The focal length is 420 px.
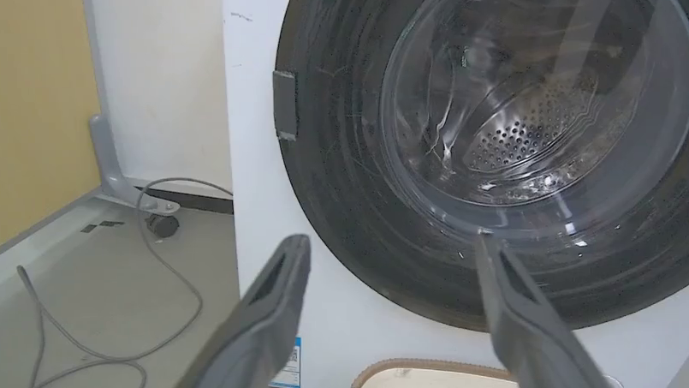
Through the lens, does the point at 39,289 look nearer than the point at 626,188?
No

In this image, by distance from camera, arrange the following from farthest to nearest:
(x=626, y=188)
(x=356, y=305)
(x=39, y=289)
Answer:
(x=39, y=289) > (x=356, y=305) > (x=626, y=188)

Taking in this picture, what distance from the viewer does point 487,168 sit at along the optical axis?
1.554ft

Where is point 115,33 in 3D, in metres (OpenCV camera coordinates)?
(-0.506, -0.355, 1.014)

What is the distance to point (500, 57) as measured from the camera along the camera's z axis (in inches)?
16.33

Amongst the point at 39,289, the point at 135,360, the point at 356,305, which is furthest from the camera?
the point at 39,289

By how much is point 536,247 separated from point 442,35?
10.15 inches

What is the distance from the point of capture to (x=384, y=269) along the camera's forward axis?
1.533 ft

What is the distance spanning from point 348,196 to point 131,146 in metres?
0.892

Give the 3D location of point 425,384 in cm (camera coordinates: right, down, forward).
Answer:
(10.7, 25.4, 53.7)

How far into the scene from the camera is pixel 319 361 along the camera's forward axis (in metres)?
0.598

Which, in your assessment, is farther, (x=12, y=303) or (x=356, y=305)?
(x=12, y=303)

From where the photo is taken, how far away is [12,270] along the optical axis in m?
0.905

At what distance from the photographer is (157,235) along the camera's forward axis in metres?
1.066

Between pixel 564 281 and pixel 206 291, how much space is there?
0.700m

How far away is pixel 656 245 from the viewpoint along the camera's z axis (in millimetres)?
399

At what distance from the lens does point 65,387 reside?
26.63 inches

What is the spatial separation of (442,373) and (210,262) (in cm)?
62.2

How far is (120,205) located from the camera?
3.816ft

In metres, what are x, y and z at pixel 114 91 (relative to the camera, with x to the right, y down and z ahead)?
(-0.542, -0.242, 1.078)

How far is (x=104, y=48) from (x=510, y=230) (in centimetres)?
99.4

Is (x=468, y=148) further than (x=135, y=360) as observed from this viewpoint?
No

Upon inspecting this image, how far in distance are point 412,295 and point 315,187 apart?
167mm
